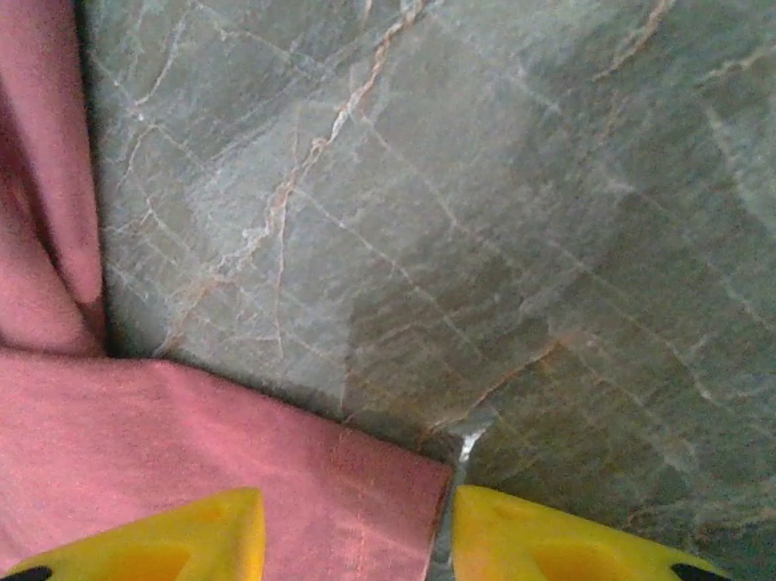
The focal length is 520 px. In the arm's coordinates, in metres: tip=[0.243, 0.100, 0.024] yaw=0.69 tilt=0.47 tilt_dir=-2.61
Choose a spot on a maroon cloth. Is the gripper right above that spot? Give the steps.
Maroon cloth: at (55, 442)
Where the gripper would land: (378, 480)
Gap right in the picture ≈ -0.082 m
Gap up in the picture ≈ -0.010 m (measured parallel to the ground, though from here the point appears above the landing spot)
Picture right, in the arm's axes = (cos(yaw), sin(yaw)) = (cos(0.69), sin(0.69)) = (0.771, 0.637)
Picture up, in the arm's axes = (-sin(yaw), cos(yaw)) = (-0.637, 0.771)
Move = gap right × picture right + gap up × picture up = -0.082 × (0.771, 0.637) + (-0.010) × (-0.637, 0.771) = (-0.057, -0.060) m
Goal = tip + move = (0.243, 0.100) + (-0.057, -0.060) = (0.186, 0.040) m
Length of the move = √((-0.057)² + (-0.060)²) = 0.083 m
Lined up (within 0.02 m)? 0.083 ≥ 0.02, so no
